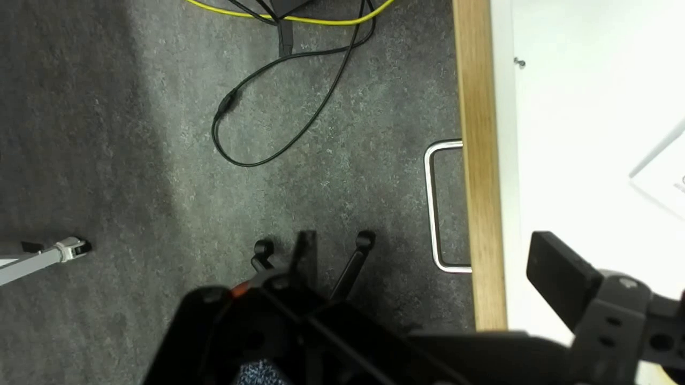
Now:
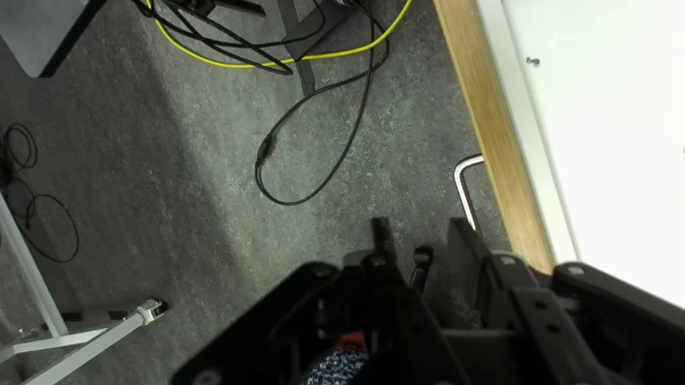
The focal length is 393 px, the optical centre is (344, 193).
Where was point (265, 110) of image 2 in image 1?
[235, 63]
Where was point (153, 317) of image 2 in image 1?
[72, 256]
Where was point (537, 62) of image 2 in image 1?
[523, 64]
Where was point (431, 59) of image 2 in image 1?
[412, 49]
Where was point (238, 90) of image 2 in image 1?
[210, 35]
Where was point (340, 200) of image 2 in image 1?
[295, 171]
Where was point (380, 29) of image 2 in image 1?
[369, 6]
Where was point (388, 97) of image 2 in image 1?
[363, 78]
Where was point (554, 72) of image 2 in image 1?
[537, 75]
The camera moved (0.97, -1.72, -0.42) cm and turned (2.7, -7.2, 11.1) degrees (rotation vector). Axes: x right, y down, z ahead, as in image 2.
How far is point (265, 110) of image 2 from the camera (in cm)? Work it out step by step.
Same point in image 1: (235, 63)
Lens distortion: small
With the camera's turn undone = (235, 63) rotated by (-2.7, 7.2, -11.1) degrees = (267, 104)
Disparity in y = 104 - 110 = -6 px, too small to triangulate
Estimated depth ≈ 119.4 cm
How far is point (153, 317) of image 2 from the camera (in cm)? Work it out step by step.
Same point in image 1: (72, 256)
Lens distortion: small
With the camera's turn undone = (72, 256) rotated by (-2.7, 7.2, -11.1) degrees = (154, 314)
Disparity in y = 314 - 317 = -3 px, too small to triangulate
Estimated depth ≈ 152.1 cm
